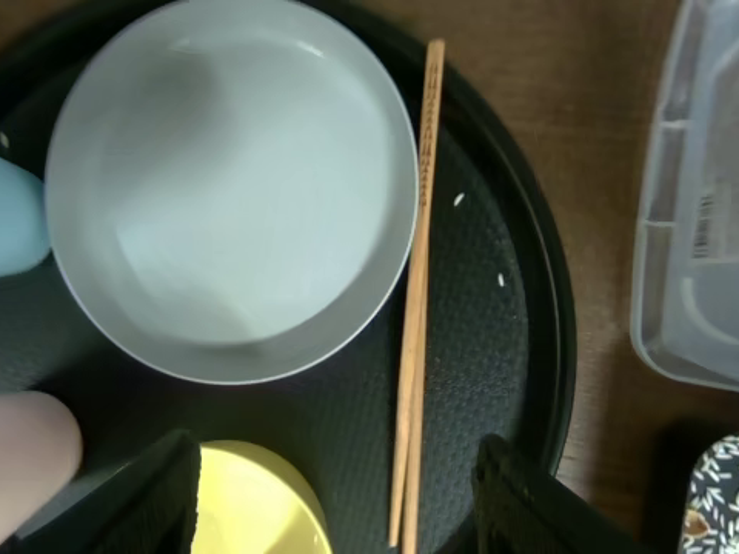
Operator: I need the actual distance from the surface at [438, 377] to the plate at [230, 183], not the on-screen one.
(A) 14.5 cm (B) 28.4 cm
Robot: (A)
Operator: In the actual world, the chopsticks at [417, 277] is how far from the surface at [575, 336]?
(A) 3.3 cm (B) 7.4 cm (C) 4.9 cm
Robot: (B)
Operator: Please tell me the depth of the plate at [230, 183] as seen from the camera.
(A) 36.5 cm (B) 74.5 cm (C) 25.6 cm (D) 52.1 cm
Robot: (C)
Operator: I want to know how far the surface at [579, 68] is from the camera.
(A) 53.9 cm (B) 25.2 cm
Robot: (B)
Operator: What's the range from the camera to the chopsticks at [417, 277]?
(A) 66.5 cm (B) 23.5 cm (C) 14.0 cm (D) 39.5 cm
Robot: (B)
Operator: What's the distance to the surface at [321, 143] from the camera position?
(A) 55.3 cm (B) 25.2 cm (C) 121.5 cm
Robot: (B)
Operator: I'm wondering how far the surface at [579, 68] is from the surface at [187, 351].
(A) 35.9 cm (B) 24.1 cm
Robot: (B)
